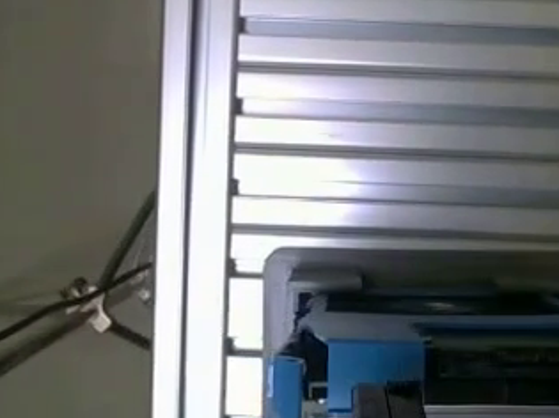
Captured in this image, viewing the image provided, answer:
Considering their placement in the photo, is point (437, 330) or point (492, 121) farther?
point (492, 121)

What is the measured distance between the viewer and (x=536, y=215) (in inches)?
13.55

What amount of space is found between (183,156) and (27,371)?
0.99 m

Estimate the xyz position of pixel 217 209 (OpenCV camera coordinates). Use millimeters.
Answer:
(-31, 0, 359)

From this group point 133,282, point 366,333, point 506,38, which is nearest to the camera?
point 366,333

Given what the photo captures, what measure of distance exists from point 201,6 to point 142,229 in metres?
0.86

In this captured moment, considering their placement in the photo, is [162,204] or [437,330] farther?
[162,204]

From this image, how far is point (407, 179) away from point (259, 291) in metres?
0.09

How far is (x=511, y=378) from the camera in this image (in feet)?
0.64

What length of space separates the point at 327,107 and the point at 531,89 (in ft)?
0.34

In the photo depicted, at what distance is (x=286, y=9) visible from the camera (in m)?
0.36

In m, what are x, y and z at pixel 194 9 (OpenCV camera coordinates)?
(-0.043, -0.102, 0.361)

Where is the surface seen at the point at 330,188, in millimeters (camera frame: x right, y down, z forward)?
(26, -10, 354)

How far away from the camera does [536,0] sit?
0.34 metres

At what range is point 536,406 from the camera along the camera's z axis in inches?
7.64

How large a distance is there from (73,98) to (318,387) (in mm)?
1083

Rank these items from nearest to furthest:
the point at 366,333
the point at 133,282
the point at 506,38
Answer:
the point at 366,333 → the point at 506,38 → the point at 133,282

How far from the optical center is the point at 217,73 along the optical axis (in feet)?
1.18

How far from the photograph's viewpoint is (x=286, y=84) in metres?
0.36

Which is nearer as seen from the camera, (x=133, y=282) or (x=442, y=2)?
(x=442, y=2)

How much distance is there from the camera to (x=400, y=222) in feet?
1.15

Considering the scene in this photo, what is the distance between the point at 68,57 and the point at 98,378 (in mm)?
540

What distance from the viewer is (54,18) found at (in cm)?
119.1
